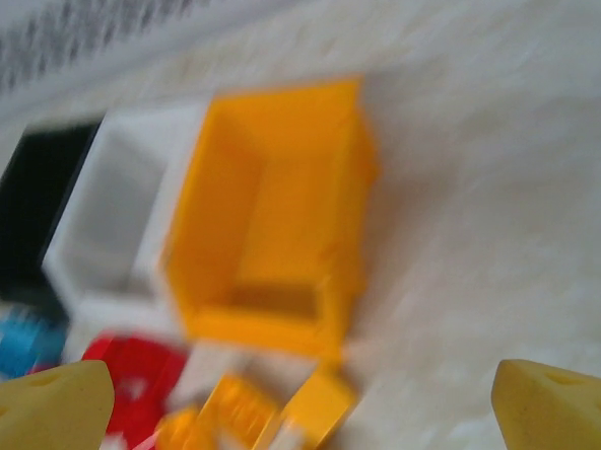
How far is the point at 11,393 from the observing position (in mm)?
73

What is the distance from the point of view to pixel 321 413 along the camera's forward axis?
0.247 meters

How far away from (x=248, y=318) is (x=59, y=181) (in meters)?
0.262

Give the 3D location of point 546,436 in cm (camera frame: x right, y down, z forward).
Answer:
(4.7, 4.0, 7.5)

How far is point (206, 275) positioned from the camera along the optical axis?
29.5cm

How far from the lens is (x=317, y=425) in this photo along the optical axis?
0.245m

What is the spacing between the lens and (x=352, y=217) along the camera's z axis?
0.883 feet

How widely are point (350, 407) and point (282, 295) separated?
0.095 m

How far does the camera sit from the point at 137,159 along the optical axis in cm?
38.7

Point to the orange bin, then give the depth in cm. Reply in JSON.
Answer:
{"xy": [270, 225], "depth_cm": 33.5}

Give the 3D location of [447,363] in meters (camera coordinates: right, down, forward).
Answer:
(0.091, 0.086, 0.244)

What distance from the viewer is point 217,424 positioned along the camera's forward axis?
0.266m

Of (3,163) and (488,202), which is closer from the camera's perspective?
(488,202)

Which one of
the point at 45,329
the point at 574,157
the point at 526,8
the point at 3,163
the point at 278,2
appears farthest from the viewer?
the point at 3,163

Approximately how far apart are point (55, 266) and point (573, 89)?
16.19 inches

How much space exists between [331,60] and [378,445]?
33.1cm

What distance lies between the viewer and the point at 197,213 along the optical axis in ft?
0.943

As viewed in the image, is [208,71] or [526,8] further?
[208,71]
